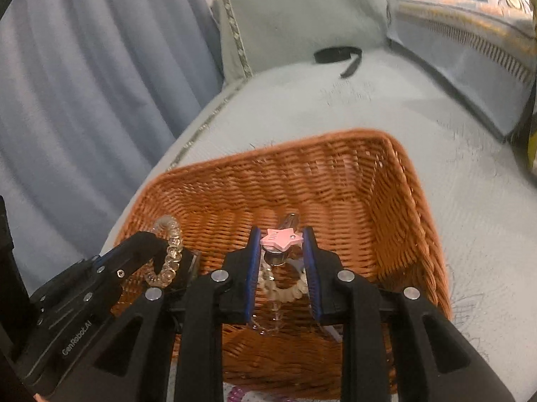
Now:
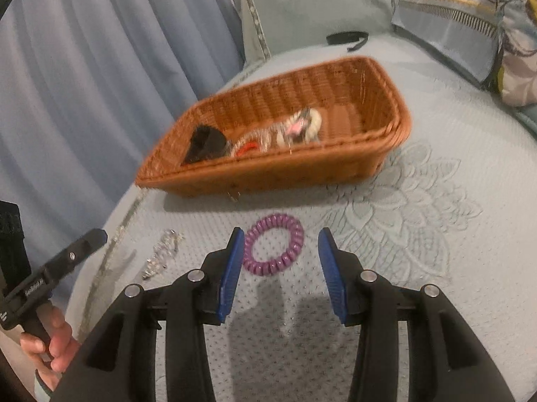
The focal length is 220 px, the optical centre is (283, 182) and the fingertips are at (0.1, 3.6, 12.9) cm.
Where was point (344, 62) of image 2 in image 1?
[352, 141]
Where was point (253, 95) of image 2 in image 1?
[224, 177]
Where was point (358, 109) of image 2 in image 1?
[367, 213]
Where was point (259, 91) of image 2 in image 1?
[231, 173]
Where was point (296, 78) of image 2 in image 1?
[281, 159]
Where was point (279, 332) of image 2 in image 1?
out of view
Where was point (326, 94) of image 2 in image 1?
[323, 183]
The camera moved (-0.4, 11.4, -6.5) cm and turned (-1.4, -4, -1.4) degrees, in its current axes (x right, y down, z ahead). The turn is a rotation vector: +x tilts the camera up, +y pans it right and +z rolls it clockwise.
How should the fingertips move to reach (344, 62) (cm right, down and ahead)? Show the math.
Match in image 1: (352, 141)
Lens distortion: too large to triangulate
Estimated depth ~ 24.3 cm
Right of the camera ~ 7.9 cm
Down from the camera ~ -15.3 cm
Offset = (right, down, depth) - fingertips = (7.9, -15.3, 24.3) - (0.1, 3.6, 12.9) = (7.8, -18.9, 11.4) cm
Would closing now pinch that exact spot? no
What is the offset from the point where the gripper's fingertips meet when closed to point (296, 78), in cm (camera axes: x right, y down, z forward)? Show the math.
Match in image 1: (281, 159)
Lens distortion: too large to triangulate
Estimated depth ~ 27.2 cm
Right of the camera ~ 1.8 cm
Down from the camera ~ -13.9 cm
Offset = (right, down, depth) - fingertips = (1.8, -13.9, 27.2) - (0.1, 3.6, 12.9) = (1.7, -17.5, 14.3) cm
Would closing now pinch that exact spot? no
